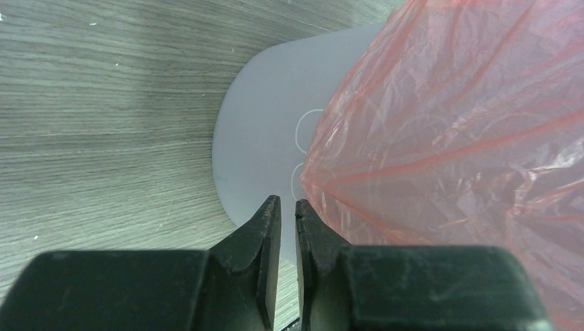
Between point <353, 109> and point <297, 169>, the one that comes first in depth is point <353, 109>.
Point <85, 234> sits 173 millimeters from the camera.
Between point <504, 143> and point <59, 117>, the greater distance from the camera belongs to point <59, 117>.
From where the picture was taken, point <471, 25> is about 125 millimeters away.
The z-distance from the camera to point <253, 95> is 206 millimeters.
